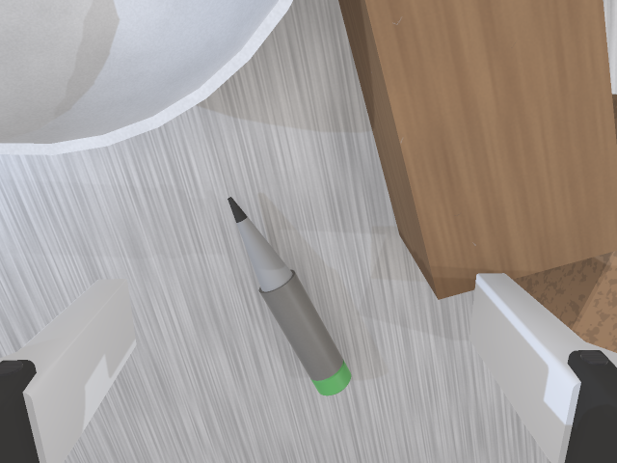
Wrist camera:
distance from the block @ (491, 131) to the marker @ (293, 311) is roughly 10 centimeters
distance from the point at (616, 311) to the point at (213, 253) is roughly 15 centimeters
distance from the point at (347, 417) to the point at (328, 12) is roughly 18 centimeters
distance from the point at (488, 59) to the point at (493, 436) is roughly 19 centimeters
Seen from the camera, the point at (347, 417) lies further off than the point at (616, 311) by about 8 centimeters.
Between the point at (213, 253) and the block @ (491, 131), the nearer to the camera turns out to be the block @ (491, 131).
